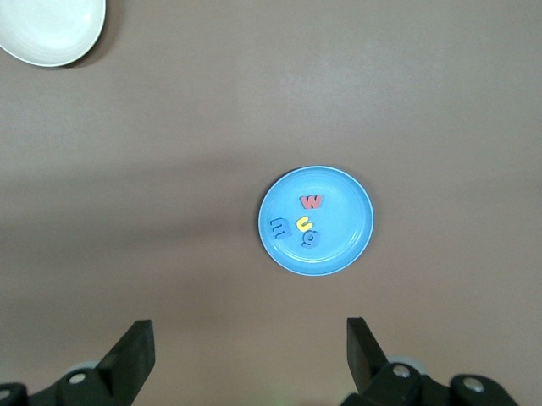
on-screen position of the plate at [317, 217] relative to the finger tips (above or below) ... above
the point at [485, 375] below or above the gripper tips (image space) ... below
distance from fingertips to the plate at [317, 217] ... 43 cm
